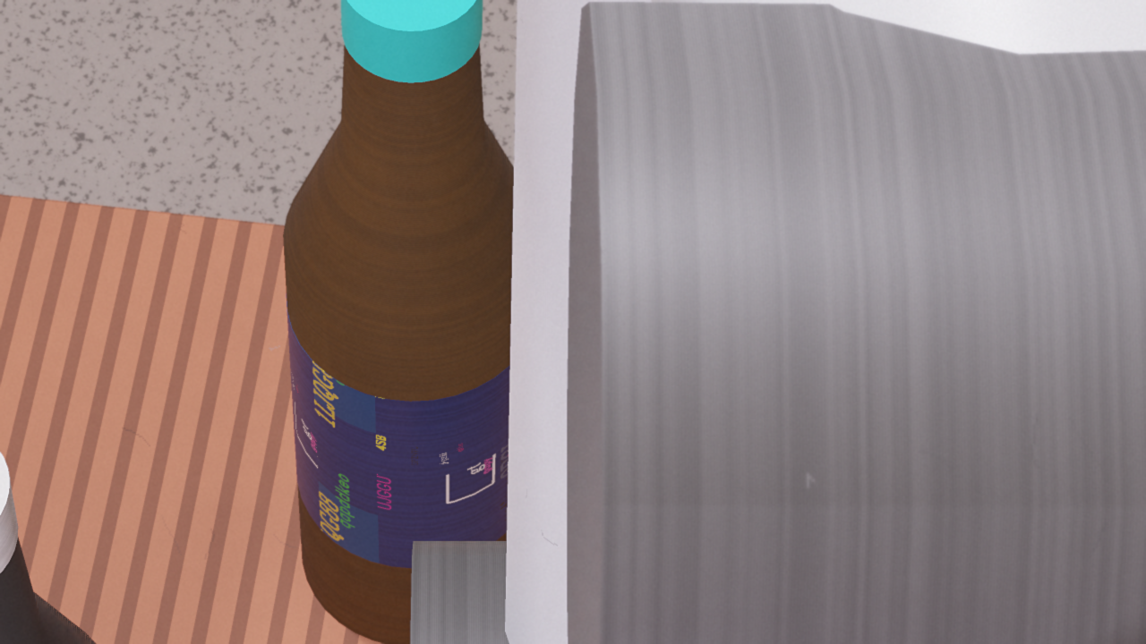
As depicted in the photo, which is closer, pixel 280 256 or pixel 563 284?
pixel 563 284

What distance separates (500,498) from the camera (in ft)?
2.869

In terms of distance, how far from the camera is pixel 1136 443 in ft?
1.223

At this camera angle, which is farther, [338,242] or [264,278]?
[264,278]

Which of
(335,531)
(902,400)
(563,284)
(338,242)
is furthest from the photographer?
(335,531)

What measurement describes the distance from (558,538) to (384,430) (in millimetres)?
235

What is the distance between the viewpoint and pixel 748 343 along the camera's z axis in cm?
37.3

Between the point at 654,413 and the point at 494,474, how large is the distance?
0.492m

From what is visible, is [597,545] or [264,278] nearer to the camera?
[597,545]

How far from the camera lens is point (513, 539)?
626 mm

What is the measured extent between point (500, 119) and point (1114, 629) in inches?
72.91

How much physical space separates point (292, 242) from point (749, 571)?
45.0 cm

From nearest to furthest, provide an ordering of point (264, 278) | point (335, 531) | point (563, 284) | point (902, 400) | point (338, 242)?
point (902, 400) < point (563, 284) < point (338, 242) < point (335, 531) < point (264, 278)

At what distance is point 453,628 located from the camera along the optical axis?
645 mm

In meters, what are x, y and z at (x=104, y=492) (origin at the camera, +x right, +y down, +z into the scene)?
(-0.124, 0.045, 0.941)

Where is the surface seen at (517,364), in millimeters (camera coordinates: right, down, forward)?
(-9, 7, 601)

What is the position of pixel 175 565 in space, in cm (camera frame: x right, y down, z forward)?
(-10.4, 6.4, 92.8)

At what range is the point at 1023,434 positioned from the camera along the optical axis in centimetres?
37.3

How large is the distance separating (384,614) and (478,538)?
1.56 inches

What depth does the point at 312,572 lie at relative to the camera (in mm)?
915

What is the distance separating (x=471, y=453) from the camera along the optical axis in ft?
2.780

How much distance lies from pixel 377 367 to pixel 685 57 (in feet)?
1.385

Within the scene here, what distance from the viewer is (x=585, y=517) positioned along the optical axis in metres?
0.415
